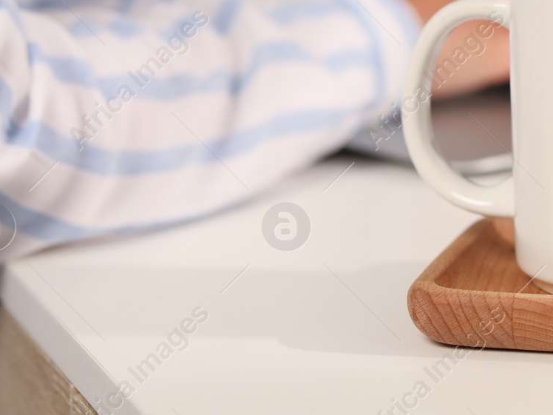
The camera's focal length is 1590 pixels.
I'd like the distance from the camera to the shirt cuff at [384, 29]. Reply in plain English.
In camera coordinates, the shirt cuff at [384, 29] has a depth of 62.3 cm.

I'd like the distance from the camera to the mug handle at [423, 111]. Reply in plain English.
In camera coordinates, the mug handle at [423, 111] has a depth of 49.0 cm.

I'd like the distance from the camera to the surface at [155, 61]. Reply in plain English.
In camera coordinates, the surface at [155, 61] has a depth of 58.9 cm.

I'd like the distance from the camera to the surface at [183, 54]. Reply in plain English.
In camera coordinates, the surface at [183, 54] has a depth of 59.6 cm.

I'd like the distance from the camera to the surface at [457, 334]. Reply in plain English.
In camera coordinates, the surface at [457, 334] has a depth of 45.5 cm.

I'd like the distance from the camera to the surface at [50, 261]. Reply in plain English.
In camera coordinates, the surface at [50, 261] has a depth of 53.1 cm.

